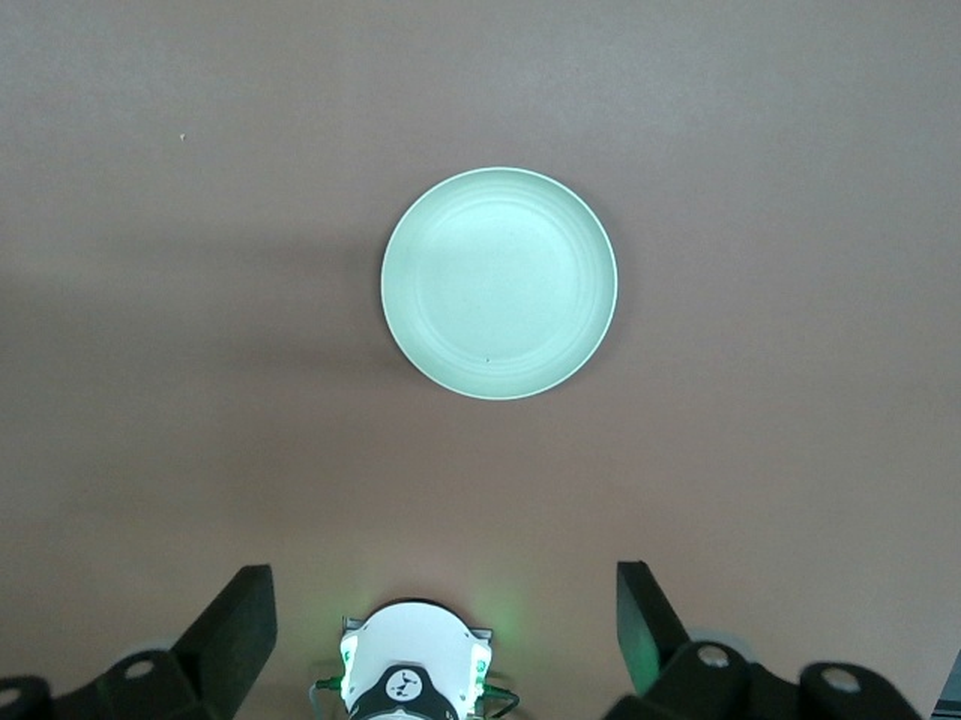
Q1. What's the straight-line gap from fingertip to the pale green plate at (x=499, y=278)?
A. 43 cm
B. 21 cm
A1. A. 43 cm

